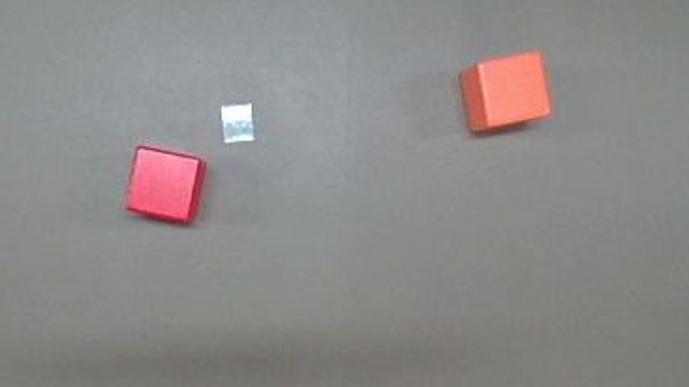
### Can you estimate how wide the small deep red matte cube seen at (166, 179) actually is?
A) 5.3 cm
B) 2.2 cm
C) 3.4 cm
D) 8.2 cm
A)

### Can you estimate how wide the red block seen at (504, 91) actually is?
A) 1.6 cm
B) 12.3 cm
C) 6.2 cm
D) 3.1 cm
C)

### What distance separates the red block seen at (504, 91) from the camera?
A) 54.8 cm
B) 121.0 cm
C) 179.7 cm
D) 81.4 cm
A)

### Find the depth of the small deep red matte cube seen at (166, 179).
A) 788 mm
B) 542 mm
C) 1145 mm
B)

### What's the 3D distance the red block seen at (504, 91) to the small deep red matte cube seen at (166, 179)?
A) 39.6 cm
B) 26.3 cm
B)

